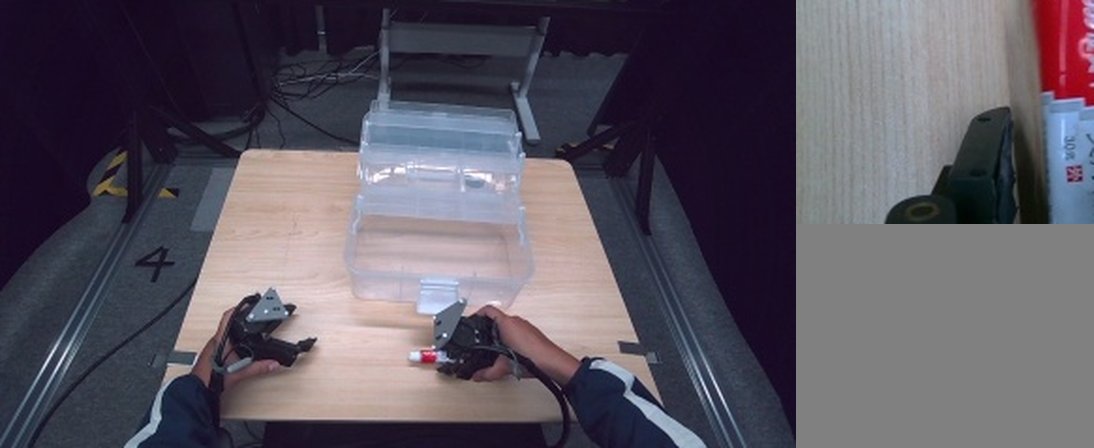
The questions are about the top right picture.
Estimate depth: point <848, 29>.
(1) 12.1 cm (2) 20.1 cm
1
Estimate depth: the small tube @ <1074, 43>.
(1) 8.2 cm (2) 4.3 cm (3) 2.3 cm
1
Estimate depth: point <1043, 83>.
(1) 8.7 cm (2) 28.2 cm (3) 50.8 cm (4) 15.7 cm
1
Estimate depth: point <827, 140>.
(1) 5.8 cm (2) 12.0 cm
2
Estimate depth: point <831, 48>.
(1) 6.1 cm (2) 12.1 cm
2
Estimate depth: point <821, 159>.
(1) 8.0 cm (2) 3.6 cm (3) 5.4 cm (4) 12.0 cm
4
